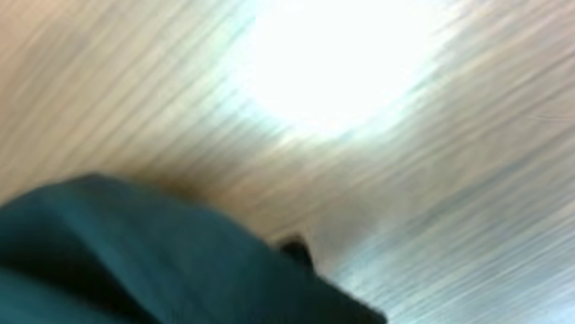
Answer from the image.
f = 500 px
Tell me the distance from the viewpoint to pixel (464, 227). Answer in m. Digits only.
0.231
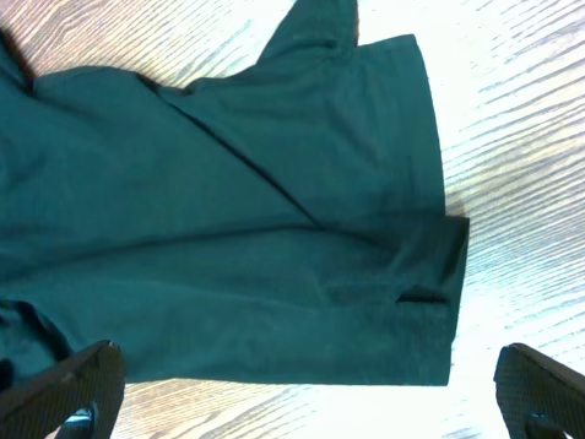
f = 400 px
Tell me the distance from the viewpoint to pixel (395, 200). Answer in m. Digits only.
0.292
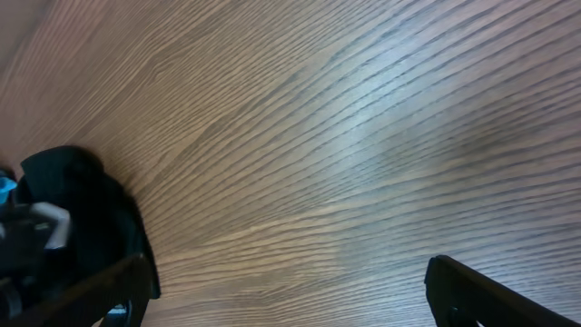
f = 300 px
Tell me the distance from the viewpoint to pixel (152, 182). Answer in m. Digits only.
0.376
